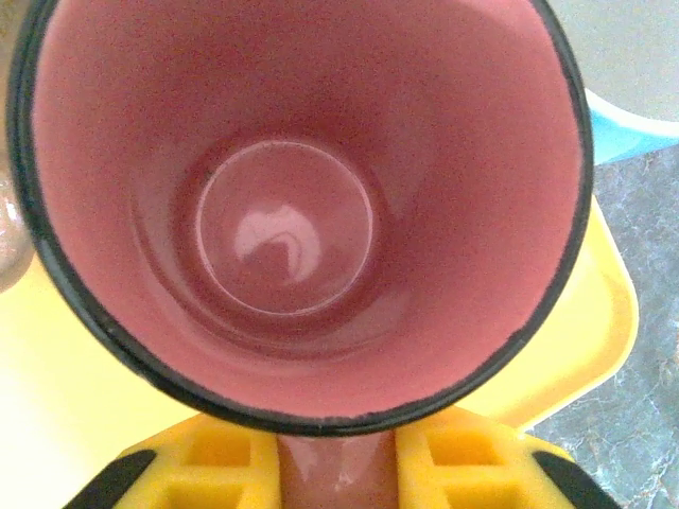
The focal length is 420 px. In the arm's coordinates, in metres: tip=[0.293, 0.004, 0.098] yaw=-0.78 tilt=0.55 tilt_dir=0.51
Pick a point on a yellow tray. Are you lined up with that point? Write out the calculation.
Yellow tray: pixel (76, 408)
Where the gripper would land: (345, 407)
Gap right in the image ≈ -0.090 m
Gap up in the image ≈ -0.020 m
Image right, in the arm's axes = (cos(yaw), sin(yaw)) = (cos(-0.78), sin(-0.78)) = (0.711, -0.703)
Image up, in the arm's axes = (-sin(yaw), cos(yaw)) = (0.703, 0.711)
Move = gap right × image right + gap up × image up = -0.090 × (0.711, -0.703) + (-0.020) × (0.703, 0.711) = (-0.078, 0.049) m
New position = tip + move = (0.293, 0.004) + (-0.078, 0.049) = (0.215, 0.053) m
Length of the move = √((-0.078)² + 0.049²) = 0.092 m
Lined up (within 0.02 m)? 0.092 ≥ 0.02, so no
